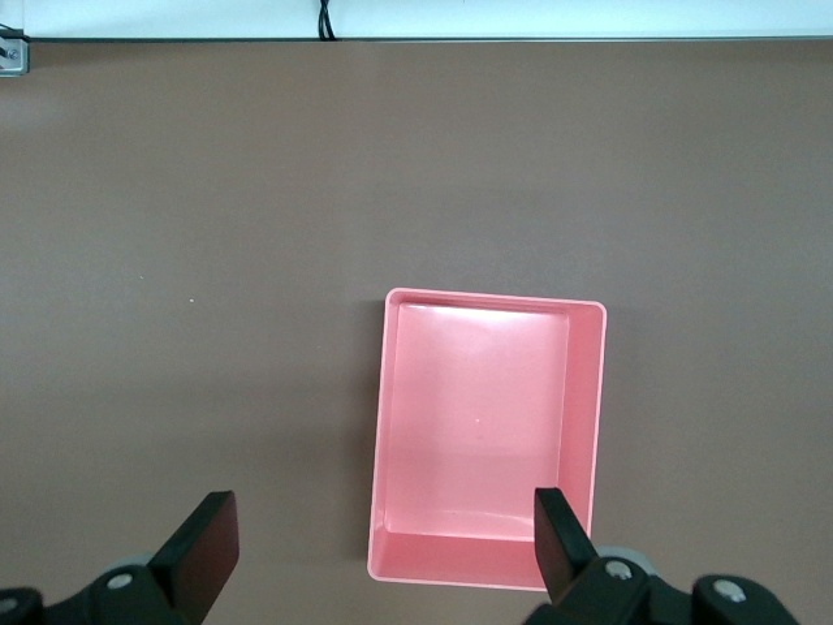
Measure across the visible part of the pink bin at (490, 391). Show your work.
True size ≈ 33.1 cm
Opposite edges: (476, 585), (497, 295)
Size in the image = √((497 - 476)² + (585 - 295)²) = 291 px
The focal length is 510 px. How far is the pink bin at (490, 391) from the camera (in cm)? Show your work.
Depth = focal length · true size / size in the image = 510 · 33.1 / 291 = 58.0 cm
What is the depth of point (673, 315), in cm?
64.1
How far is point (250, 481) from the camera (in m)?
0.65
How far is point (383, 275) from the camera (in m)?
0.64
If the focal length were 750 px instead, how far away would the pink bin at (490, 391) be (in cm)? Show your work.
Depth = focal length · true size / size in the image = 750 · 33.1 / 291 = 85.3 cm
